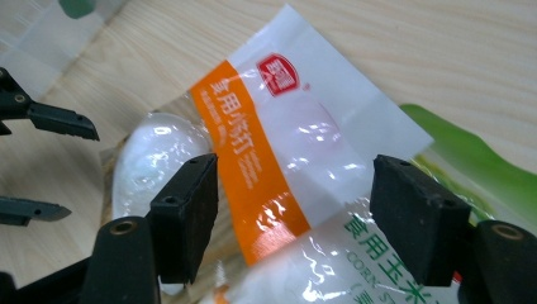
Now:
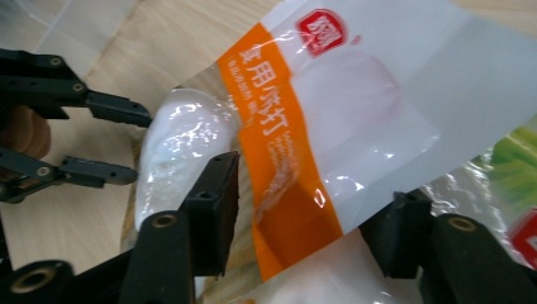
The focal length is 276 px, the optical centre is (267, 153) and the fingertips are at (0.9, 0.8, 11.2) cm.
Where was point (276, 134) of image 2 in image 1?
[244, 153]
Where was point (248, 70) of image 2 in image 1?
[218, 99]
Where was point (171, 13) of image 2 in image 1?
[138, 40]
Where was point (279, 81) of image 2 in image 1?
[244, 110]
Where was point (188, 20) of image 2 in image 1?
[156, 49]
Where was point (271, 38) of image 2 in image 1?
[237, 74]
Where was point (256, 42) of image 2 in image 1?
[224, 76]
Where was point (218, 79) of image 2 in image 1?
[192, 106]
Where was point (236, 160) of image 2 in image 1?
[212, 164]
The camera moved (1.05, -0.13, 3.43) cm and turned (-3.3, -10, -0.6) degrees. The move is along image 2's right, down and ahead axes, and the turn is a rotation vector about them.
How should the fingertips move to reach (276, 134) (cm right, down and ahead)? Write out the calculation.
In image 1: (244, 153)
Lens distortion: small
Corrected for the turn = (244, 153) rotated by (3.3, 10, 0.6) degrees = (292, 137)
Disparity in x = 292 - 276 = 16 px
Pixels from centre = 292 - 267 = 25 px
Depth = (focal length * move right - pixels from centre * move ahead) / disparity = (276 * 1.05 - 25 * 3.43) / 16 = (289.8 - 85.75) / 16 = 204.05 / 16 = 12.8 cm
Right of the camera = (x - centre x) * depth / focal length = (276 - 267) * 12.8 / 276 = 0.4 cm
Down from the camera = (y - centre y) * depth / focal length = (134 - 153) * 12.8 / 276 = -0.9 cm
Offset = (right, down, depth) - fingertips = (0.4, -0.9, 12.8) - (0.9, 0.8, 11.2) = (-0.5, -1.7, 1.6) cm
Between the fingers? no
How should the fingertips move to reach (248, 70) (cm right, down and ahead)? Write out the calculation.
In image 1: (218, 99)
Lens distortion: small
Corrected for the turn = (218, 99) rotated by (3.3, 10, 0.6) degrees = (267, 83)
Disparity in x = 267 - 248 = 19 px
Pixels from centre = 267 - 267 = 0 px
Depth = (focal length * move right - pixels from centre * move ahead) / disparity = (276 * 1.05 - 0 * 3.43) / 19 = (289.8 - 0) / 19 = 289.8 / 19 = 15.3 cm
Right of the camera = (x - centre x) * depth / focal length = (248 - 267) * 15.3 / 276 = -1.1 cm
Down from the camera = (y - centre y) * depth / focal length = (70 - 153) * 15.3 / 276 = -4.6 cm
Offset = (right, down, depth) - fingertips = (-1.1, -4.6, 15.3) - (0.9, 0.8, 11.2) = (-2.0, -5.4, 4.1) cm
Between the fingers? no
